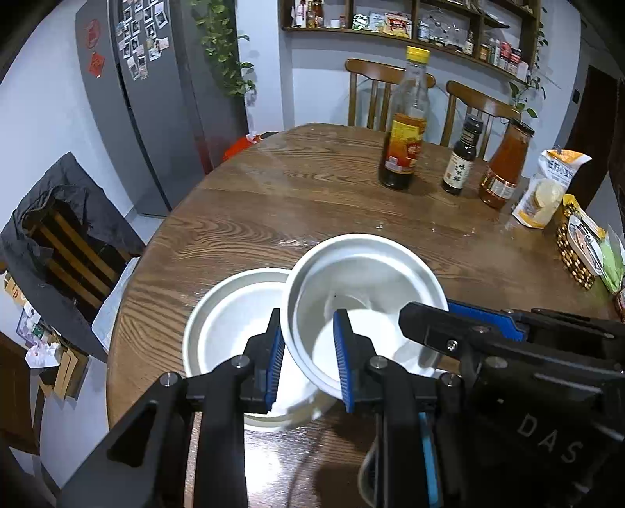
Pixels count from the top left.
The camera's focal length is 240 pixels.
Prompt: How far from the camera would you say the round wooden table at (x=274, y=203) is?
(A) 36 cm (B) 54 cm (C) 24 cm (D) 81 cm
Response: A

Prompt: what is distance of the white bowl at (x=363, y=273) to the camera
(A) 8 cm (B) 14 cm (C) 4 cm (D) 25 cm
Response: B

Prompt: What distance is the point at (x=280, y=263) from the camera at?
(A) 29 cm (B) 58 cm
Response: A

